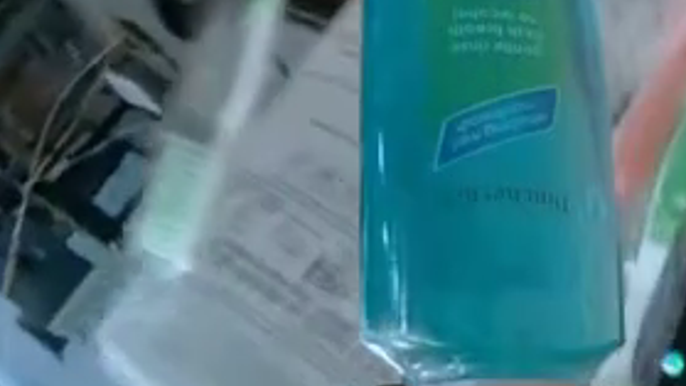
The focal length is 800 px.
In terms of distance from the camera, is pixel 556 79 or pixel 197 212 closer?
pixel 556 79

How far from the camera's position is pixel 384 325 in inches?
3.98

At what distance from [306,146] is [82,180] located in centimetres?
444.2

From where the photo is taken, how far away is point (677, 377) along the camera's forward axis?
212.5 cm

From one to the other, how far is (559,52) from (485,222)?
1.12 inches

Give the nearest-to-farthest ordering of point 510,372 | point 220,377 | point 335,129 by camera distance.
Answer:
point 510,372, point 220,377, point 335,129

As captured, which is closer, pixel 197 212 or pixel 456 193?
pixel 456 193

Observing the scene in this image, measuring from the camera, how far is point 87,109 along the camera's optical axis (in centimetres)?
450.6

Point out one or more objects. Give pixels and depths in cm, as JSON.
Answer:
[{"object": "teal tube", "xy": [490, 133], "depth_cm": 10.7}]

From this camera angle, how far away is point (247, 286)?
9.37 inches

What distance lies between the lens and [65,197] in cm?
442.3

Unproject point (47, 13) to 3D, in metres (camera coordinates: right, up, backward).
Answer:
(-1.501, 0.908, -4.380)

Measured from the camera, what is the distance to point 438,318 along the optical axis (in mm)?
97

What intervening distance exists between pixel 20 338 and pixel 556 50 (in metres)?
4.878

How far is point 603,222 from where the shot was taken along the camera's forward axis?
10.5cm

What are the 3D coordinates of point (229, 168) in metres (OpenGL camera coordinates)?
(-0.036, 0.007, -0.267)

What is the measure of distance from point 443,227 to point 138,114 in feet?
15.185

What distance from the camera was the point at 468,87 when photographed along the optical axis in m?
0.110
